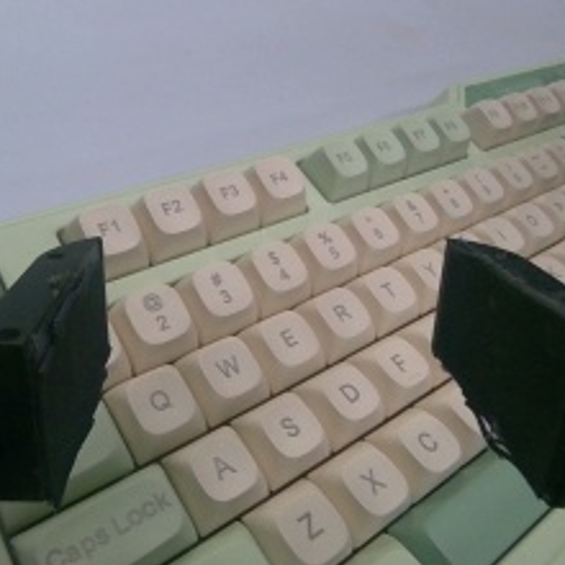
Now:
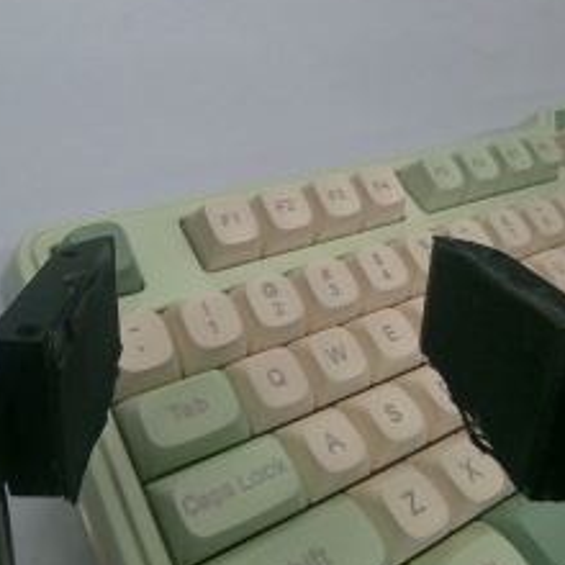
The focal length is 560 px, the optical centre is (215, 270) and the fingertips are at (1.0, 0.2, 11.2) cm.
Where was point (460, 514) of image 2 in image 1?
[363, 532]
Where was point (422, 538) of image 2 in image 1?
[319, 564]
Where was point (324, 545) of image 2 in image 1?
out of view
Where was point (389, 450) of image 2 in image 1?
[288, 467]
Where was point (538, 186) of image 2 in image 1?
[447, 166]
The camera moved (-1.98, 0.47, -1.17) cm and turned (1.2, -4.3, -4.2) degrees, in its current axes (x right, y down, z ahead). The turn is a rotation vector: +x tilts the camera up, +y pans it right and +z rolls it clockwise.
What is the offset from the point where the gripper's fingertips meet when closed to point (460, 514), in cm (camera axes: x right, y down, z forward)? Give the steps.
Same point in image 1: (363, 532)
Lens distortion: small
Without the rotation = (363, 532) rotated by (-1.2, 4.3, 4.2) degrees = (390, 564)
Disparity in x = 390 - 460 = -70 px
Pixels from centre = 390 - 215 = 175 px
Depth = (focal length · move right - pixels from centre · move ahead) / disparity = (560 · (-1.98) - 175 · (-1.17)) / (-70) = (-1108.8 - (-204.75)) / (-70) = -904.05 / (-70) = 12.9 cm
Right of the camera = (x - centre x) · depth / focal length = (460 - 215) · 12.9 / 560 = 5.6 cm
Down from the camera = (y - centre y) · depth / focal length = (514 - 270) · 12.9 / 560 = 5.6 cm
From the fingertips = (right, down, depth) - fingertips = (5.6, 5.6, 12.9) - (1.0, 0.2, 11.2) = (4.6, 5.4, 1.7) cm
Would the fingertips close on that exact spot? no
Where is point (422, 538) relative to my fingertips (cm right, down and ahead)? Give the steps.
Same point in image 1: (319, 564)
Lens distortion: small
Without the rotation = (319, 564) rotated by (-1.2, 4.3, 4.2) degrees = (342, 593)
Disparity in x = 342 - 422 = -80 px
Pixels from centre = 342 - 215 = 127 px
Depth = (focal length · move right - pixels from centre · move ahead) / disparity = (560 · (-1.98) - 127 · (-1.17)) / (-80) = (-1108.8 - (-148.59)) / (-80) = -960.21 / (-80) = 12.0 cm
Right of the camera = (x - centre x) · depth / focal length = (422 - 215) · 12.0 / 560 = 4.4 cm
Down from the camera = (y - centre y) · depth / focal length = (538 - 270) · 12.0 / 560 = 5.7 cm
From the fingertips = (right, down, depth) - fingertips = (4.4, 5.7, 12.0) - (1.0, 0.2, 11.2) = (3.4, 5.5, 0.8) cm
Would the fingertips close on that exact spot? no
